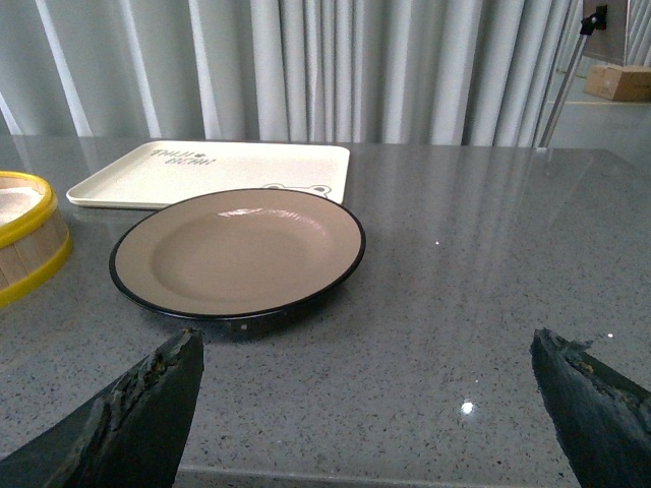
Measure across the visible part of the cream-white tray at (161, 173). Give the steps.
Physical size: about 38.2 cm
Edges: (92, 175), (345, 175)
Size in pixels = 345 - 92 = 253 px
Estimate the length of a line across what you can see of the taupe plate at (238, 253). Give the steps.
Physical size: about 21.5 cm
Edges: (109, 265), (364, 242)
Size in pixels = sqrt((364 - 109)^2 + (265 - 242)^2) = 256 px
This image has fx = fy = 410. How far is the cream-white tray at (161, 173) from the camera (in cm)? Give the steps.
Distance from the camera = focal length * physical size / size in pixels = 410 * 38.2 / 253 = 61.9 cm
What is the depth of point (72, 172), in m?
0.661
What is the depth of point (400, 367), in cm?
30.1
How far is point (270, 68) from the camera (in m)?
0.740
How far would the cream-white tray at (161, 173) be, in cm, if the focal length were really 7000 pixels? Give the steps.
Distance from the camera = focal length * physical size / size in pixels = 7000 * 38.2 / 253 = 1056.9 cm
